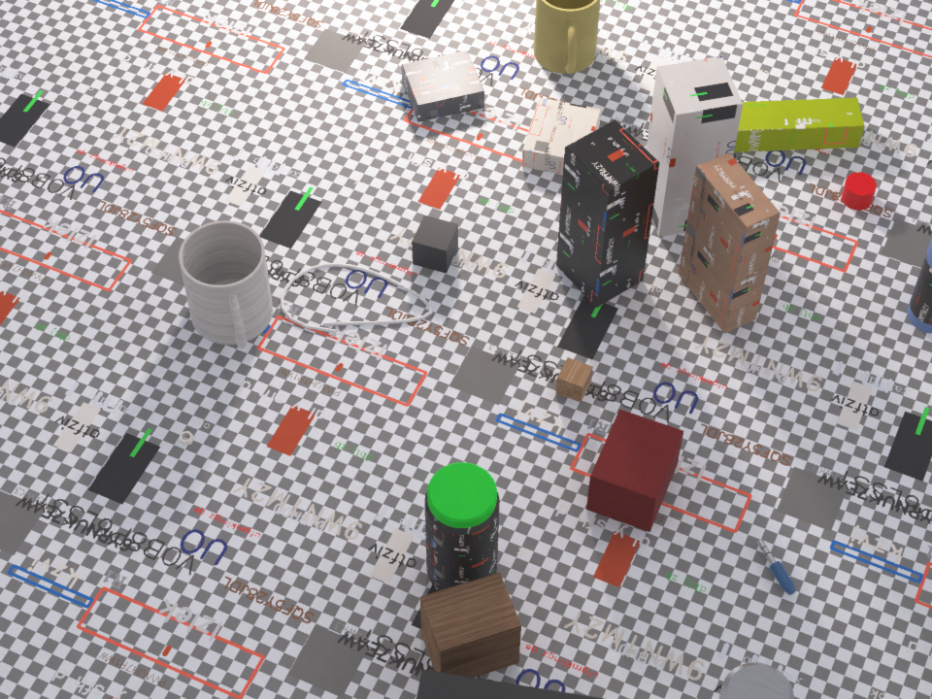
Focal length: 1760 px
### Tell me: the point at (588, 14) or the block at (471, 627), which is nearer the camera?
The block at (471, 627).

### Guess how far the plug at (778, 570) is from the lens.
1.72 meters.

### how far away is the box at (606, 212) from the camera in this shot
1.79 meters.

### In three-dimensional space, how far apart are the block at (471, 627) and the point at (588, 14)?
0.80 meters.

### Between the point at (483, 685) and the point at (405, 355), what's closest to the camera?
The point at (483, 685).

